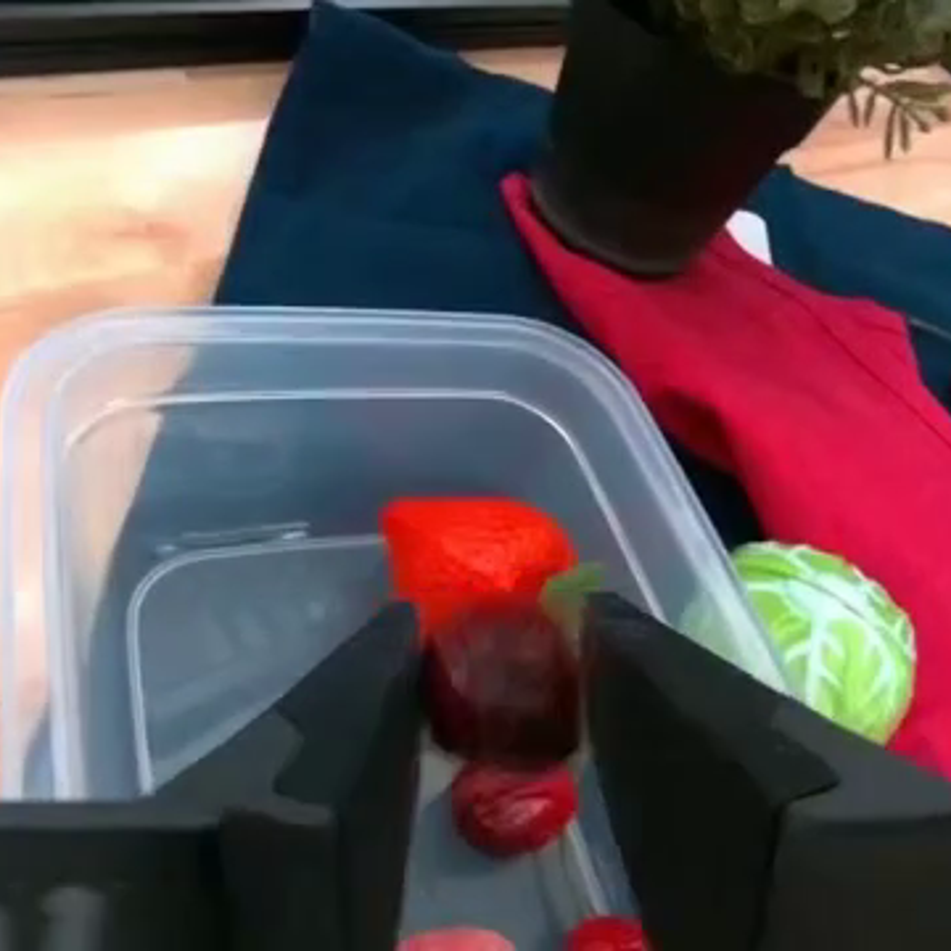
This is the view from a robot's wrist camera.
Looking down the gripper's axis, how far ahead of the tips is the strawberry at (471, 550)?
It's 4.8 centimeters.
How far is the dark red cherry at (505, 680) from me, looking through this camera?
Around 10.0 centimeters.
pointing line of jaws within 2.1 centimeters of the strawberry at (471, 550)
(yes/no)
Yes
